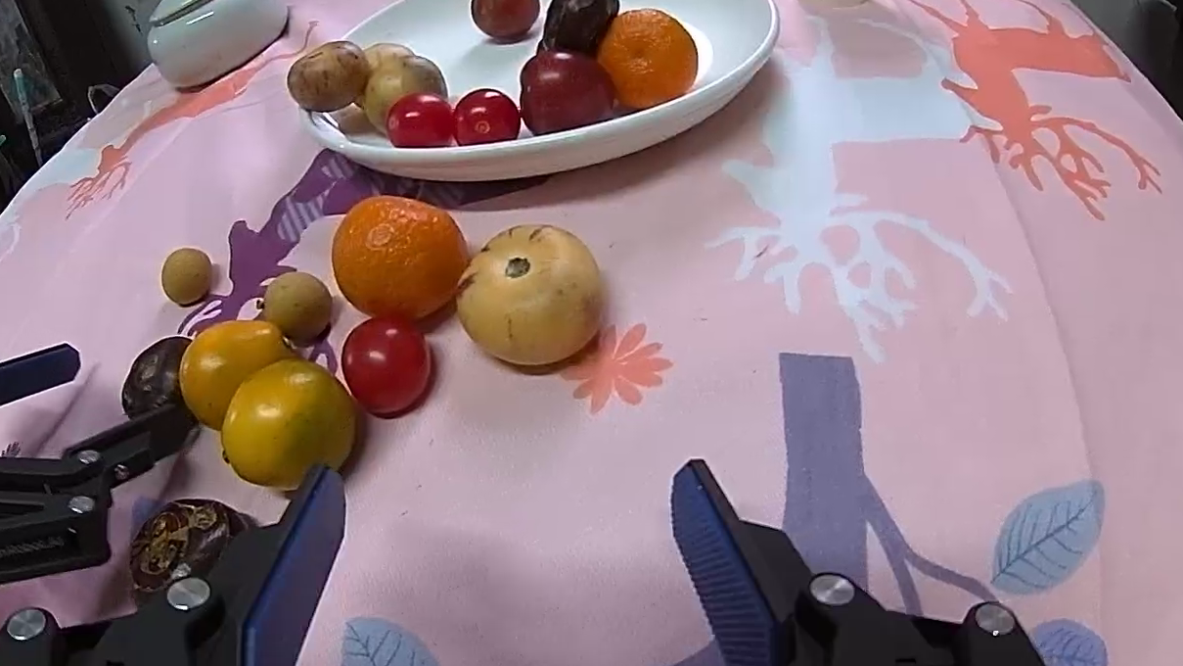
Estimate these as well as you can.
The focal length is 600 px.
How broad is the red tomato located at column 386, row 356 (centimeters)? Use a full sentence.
The red tomato located at column 386, row 356 is approximately 2.8 cm in width.
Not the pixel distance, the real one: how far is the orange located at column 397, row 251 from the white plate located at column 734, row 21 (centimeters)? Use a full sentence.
Taking depth into account, the orange located at column 397, row 251 and the white plate located at column 734, row 21 are 22.5 cm apart.
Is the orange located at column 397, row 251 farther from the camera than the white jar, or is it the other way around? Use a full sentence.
Between the orange located at column 397, row 251 and the white jar, the more distant from the lens is the white jar.
